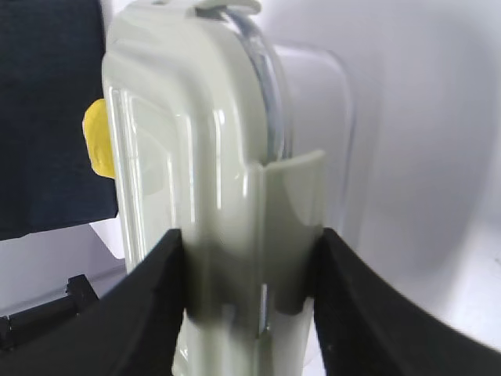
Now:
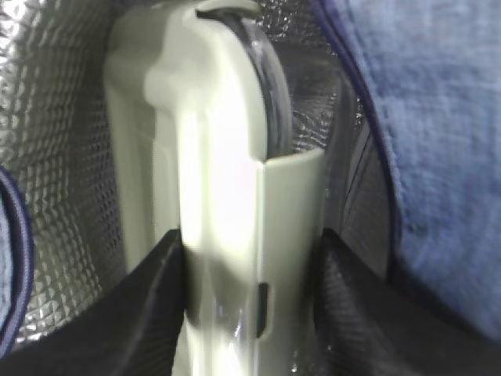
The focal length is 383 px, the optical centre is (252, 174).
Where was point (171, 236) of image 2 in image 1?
on the gripper
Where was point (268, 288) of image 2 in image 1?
moved
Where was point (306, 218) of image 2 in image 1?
moved
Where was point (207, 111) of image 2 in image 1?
moved
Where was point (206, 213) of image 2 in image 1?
moved
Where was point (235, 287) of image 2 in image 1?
moved
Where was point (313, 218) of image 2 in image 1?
moved
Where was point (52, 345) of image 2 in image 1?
on the gripper
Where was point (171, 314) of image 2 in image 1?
on the gripper
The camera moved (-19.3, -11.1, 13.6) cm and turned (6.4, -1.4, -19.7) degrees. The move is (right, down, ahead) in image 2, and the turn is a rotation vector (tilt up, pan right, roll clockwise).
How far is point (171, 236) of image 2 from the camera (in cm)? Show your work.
In image 1: it moves with the camera, so can't triangulate
Depth by eye ≈ 11.1 cm
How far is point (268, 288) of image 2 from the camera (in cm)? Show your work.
In image 1: it moved, so can't triangulate
Depth by eye ≈ 9.7 cm
